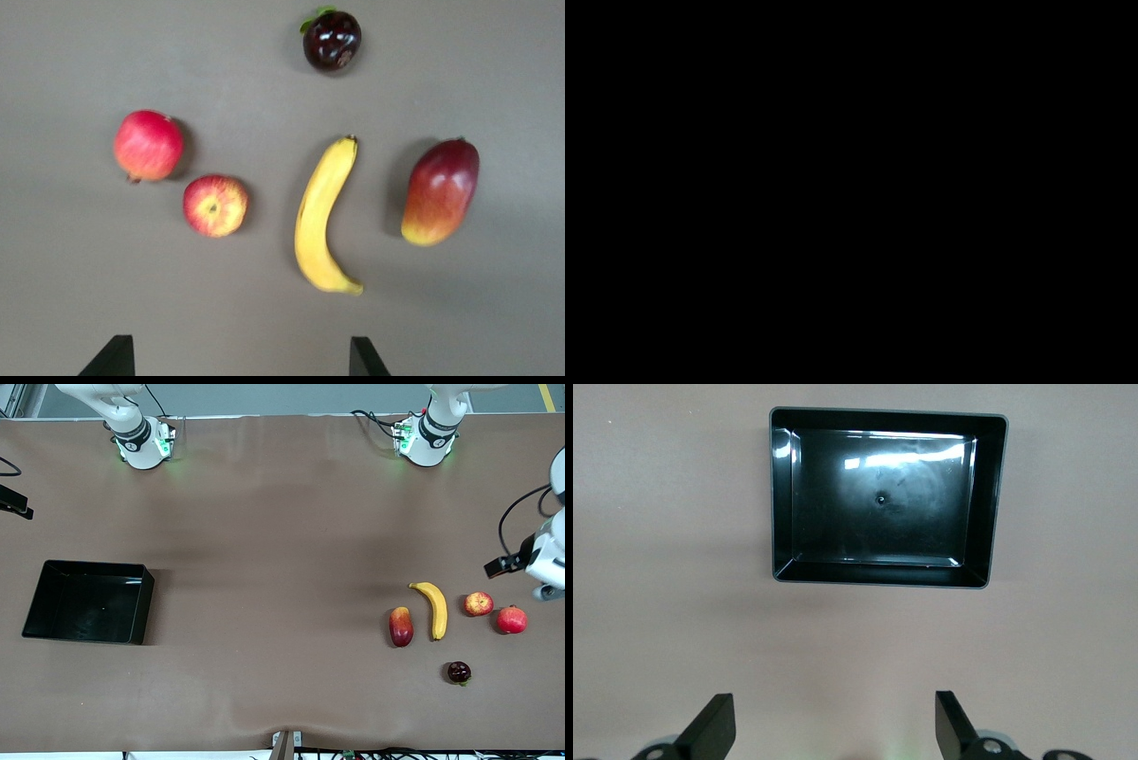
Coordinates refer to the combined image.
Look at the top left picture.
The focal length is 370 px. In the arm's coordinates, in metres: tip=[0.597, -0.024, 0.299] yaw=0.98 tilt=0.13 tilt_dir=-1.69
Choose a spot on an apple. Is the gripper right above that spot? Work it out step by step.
Apple: at (215, 204)
Where the gripper would land: (285, 230)
Error right in the image ≈ -0.072 m
Error up in the image ≈ 0.041 m
Image right, in the arm's axes = (cos(yaw), sin(yaw)) = (cos(0.98), sin(0.98)) = (0.557, 0.830)
Image up, in the arm's axes = (-sin(yaw), cos(yaw)) = (-0.830, 0.557)
Move = error right * image right + error up * image up = -0.072 * (0.557, 0.830) + 0.041 * (-0.830, 0.557) = (-0.074, -0.037) m
Target = tip + move = (0.597, -0.024) + (-0.074, -0.037) = (0.523, -0.061) m
Distance to move = sqrt((-0.074)^2 + (-0.037)^2) = 0.083 m
Lined up (within 0.02 m)? 0.083 >= 0.02, so no
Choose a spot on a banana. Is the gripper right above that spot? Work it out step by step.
Banana: at (324, 218)
Where the gripper would land: (285, 230)
Error right in the image ≈ 0.047 m
Error up in the image ≈ 0.022 m
Image right, in the arm's axes = (cos(yaw), sin(yaw)) = (cos(0.98), sin(0.98)) = (0.557, 0.830)
Image up, in the arm's axes = (-sin(yaw), cos(yaw)) = (-0.830, 0.557)
Move = error right * image right + error up * image up = 0.047 * (0.557, 0.830) + 0.022 * (-0.830, 0.557) = (0.008, 0.051) m
Target = tip + move = (0.597, -0.024) + (0.008, 0.051) = (0.605, 0.027) m
Distance to move = sqrt(0.008^2 + 0.051^2) = 0.052 m
Lined up (within 0.02 m)? 0.052 >= 0.02, so no
